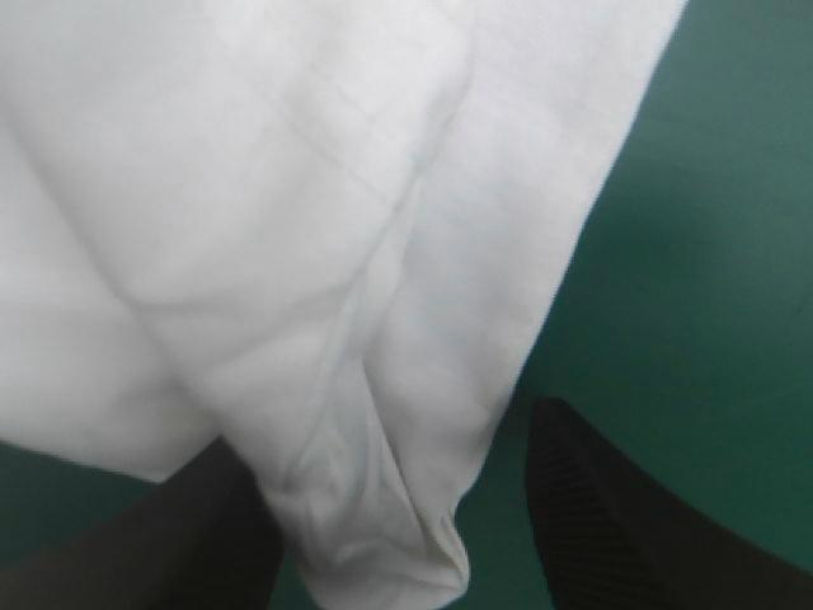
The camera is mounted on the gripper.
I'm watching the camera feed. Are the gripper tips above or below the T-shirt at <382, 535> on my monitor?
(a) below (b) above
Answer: b
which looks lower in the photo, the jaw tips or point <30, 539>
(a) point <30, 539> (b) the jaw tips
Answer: a
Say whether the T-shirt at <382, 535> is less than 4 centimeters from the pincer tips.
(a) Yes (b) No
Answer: a
